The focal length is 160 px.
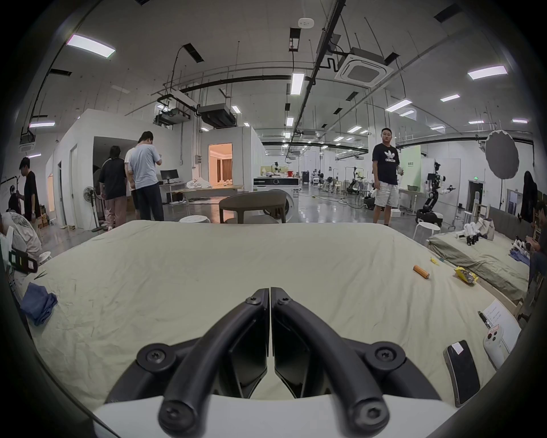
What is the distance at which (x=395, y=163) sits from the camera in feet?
6.257

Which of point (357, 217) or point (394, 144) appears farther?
point (394, 144)

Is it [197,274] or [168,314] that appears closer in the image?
[168,314]

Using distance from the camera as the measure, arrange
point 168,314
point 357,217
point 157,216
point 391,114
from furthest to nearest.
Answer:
1. point 391,114
2. point 357,217
3. point 157,216
4. point 168,314

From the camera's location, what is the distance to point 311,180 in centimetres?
734.8

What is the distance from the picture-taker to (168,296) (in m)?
0.351

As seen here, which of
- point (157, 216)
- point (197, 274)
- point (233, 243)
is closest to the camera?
point (197, 274)

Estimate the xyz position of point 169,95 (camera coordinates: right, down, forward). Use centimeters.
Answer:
(-330.0, -389.3, 339.6)

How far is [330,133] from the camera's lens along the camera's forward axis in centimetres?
723.9

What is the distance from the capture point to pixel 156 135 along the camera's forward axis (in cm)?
449.6

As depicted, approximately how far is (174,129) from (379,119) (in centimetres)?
888.6

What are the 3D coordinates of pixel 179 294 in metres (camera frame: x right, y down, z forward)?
(-0.256, 0.206, 0.363)

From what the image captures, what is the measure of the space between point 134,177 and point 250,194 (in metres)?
1.913

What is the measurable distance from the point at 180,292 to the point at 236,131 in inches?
282.56

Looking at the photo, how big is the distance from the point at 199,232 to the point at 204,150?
696.5 centimetres

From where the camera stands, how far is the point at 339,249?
2.103ft

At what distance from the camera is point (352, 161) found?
7108mm

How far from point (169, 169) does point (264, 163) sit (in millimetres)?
4532

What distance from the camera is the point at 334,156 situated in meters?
7.173

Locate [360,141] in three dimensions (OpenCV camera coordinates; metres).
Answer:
(4.421, -4.006, 6.897)

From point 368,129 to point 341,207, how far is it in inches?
174.54

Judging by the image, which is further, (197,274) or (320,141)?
(320,141)

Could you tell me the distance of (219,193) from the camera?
2011 millimetres
